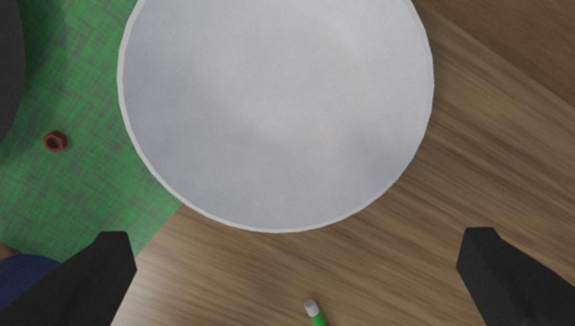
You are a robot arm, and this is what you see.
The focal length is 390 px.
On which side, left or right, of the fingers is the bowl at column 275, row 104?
I'm going with left.
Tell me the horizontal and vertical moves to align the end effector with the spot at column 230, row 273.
Jog 5.3 cm to the left and 17.4 cm down.
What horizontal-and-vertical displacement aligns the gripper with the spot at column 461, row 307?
Move 15.5 cm to the right and 21.4 cm down.
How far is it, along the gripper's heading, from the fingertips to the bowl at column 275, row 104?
Estimated 16.7 cm.
